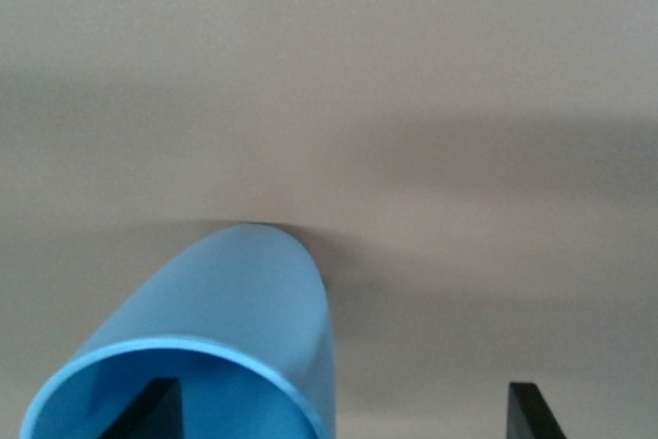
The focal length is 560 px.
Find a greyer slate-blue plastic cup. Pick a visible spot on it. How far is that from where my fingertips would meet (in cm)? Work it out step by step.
Where the fingertips would meet: pixel (349, 395), depth ≈ 16.4 cm
Greyer slate-blue plastic cup: pixel (231, 319), depth ≈ 14.3 cm
Forward = object depth - fingertip depth = 14.3 - 16.4 = -2.1 cm
Right of the fingertips ≈ -2.9 cm
Down from the fingertips ≈ -2.7 cm
Total distance = sqrt(forward^2 + right^2 + down^2) = sqrt((-2.1)^2 + (-2.9)^2 + (-2.7)^2) = 4.5 cm
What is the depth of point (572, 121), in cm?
21.6
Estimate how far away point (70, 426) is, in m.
0.151
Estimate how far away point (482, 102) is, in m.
0.214
